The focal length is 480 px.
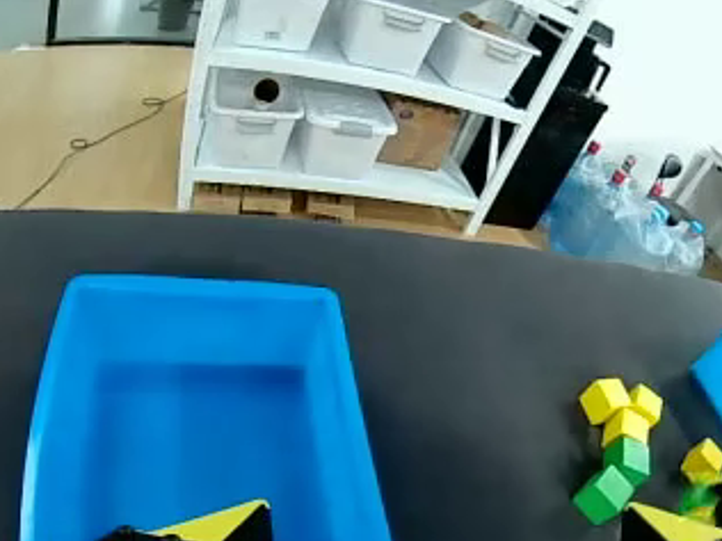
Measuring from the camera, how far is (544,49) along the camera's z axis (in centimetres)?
159.0

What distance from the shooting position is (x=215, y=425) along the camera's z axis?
284 millimetres

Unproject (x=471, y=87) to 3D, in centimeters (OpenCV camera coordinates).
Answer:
(34.3, -61.4, 148.9)

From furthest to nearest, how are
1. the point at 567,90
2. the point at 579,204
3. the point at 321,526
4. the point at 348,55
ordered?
the point at 579,204 > the point at 567,90 > the point at 348,55 > the point at 321,526

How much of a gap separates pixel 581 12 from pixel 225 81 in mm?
1145

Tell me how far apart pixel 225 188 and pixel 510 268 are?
1.360 metres

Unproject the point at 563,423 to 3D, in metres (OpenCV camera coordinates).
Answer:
(0.166, 0.126, 0.359)

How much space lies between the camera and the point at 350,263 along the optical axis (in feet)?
1.414

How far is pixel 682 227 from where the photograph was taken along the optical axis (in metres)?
1.775

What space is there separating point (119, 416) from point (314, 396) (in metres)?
0.129

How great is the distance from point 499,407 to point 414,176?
1540mm

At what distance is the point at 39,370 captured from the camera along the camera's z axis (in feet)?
0.885

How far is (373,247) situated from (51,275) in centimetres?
29.2

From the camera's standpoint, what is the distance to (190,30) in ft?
7.939

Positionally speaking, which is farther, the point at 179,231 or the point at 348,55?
the point at 348,55

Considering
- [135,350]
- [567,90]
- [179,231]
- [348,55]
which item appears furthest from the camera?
[567,90]

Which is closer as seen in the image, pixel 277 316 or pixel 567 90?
pixel 277 316

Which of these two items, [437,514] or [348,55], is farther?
[348,55]

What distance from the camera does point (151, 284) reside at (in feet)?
0.876

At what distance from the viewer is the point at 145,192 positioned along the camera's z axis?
1561 millimetres

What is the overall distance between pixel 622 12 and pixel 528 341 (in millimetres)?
2135

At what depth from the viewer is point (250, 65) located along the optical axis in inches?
50.46

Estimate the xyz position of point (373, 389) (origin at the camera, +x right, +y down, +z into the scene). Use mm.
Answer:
(8, 84, 336)
